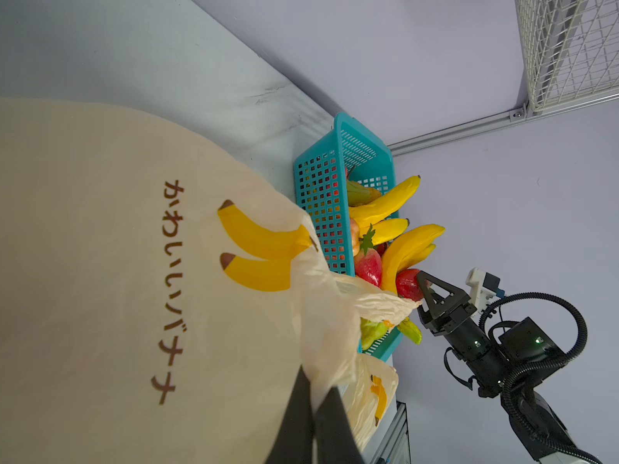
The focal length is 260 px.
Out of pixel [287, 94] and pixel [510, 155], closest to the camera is pixel [287, 94].
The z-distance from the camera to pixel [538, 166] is 0.621 m.
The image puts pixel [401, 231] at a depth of 0.450 m.
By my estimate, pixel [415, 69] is 0.477 m from the camera.
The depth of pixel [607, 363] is 0.547 m.
